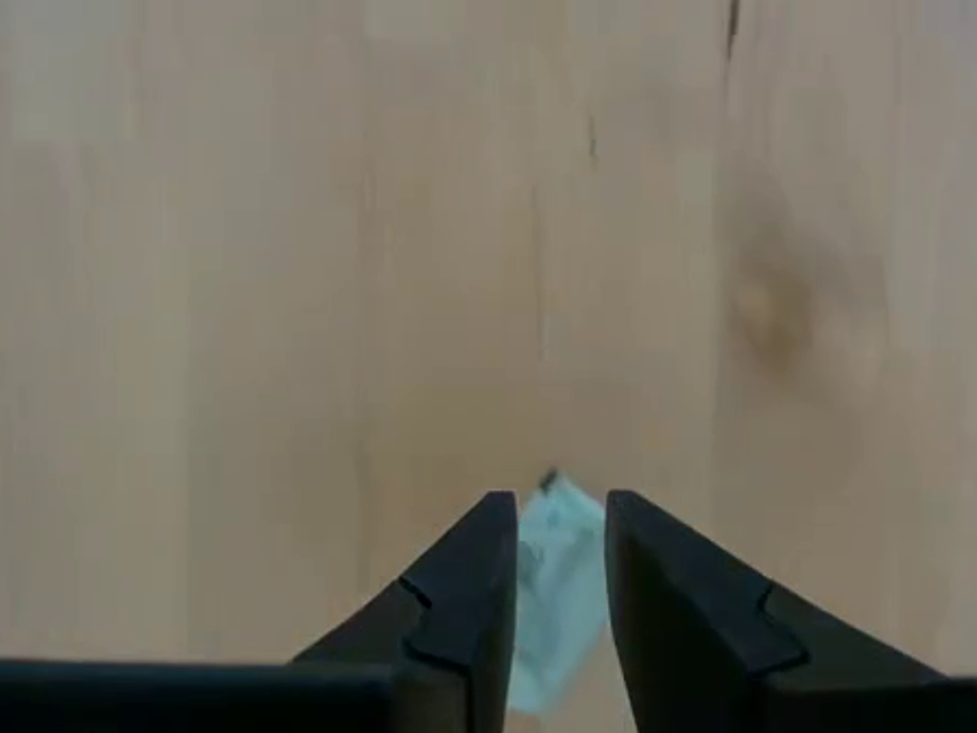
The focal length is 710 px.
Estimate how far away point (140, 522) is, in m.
0.188
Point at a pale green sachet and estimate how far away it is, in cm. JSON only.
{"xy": [552, 601], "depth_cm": 18.9}
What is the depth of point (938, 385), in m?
0.193
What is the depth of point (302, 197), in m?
0.189
